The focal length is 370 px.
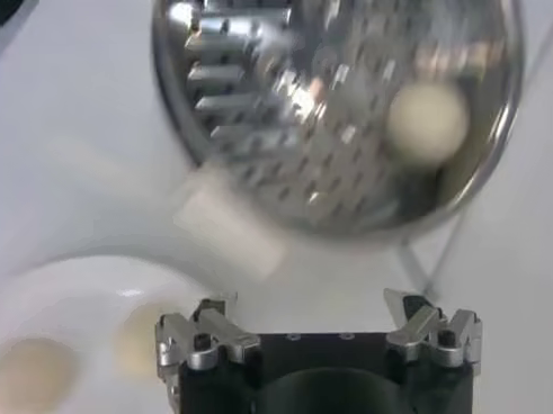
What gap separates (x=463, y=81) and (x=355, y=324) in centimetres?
34.5

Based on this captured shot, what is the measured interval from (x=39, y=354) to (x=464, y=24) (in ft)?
1.752

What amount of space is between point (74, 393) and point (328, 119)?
39.4 centimetres

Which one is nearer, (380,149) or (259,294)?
(380,149)

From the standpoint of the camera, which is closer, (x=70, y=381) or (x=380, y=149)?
(x=380, y=149)

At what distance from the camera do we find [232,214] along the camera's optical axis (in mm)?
460

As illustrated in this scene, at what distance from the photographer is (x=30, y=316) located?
0.395m

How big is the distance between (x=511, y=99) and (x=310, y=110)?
16.7 cm

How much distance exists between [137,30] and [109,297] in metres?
0.295

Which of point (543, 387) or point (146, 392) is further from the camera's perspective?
point (543, 387)

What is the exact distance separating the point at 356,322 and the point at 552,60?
0.506m

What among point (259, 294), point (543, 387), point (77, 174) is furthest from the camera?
point (543, 387)

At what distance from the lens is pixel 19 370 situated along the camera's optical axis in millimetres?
395

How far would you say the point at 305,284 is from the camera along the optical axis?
495 millimetres

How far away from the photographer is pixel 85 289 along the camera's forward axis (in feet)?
1.335

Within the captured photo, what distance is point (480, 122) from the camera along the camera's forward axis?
0.307 metres

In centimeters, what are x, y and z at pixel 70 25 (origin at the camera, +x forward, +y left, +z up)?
(40.0, 21.4, 18.9)

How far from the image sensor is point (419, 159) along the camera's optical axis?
0.329m

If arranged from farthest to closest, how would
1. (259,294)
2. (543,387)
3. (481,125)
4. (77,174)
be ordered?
(543,387)
(259,294)
(77,174)
(481,125)

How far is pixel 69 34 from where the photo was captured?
0.400 metres

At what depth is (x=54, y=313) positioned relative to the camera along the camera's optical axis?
1.318 feet

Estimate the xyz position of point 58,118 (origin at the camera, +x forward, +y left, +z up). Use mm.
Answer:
(400, 227, 92)

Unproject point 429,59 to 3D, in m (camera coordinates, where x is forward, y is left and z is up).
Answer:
(0.339, -0.142, 0.137)
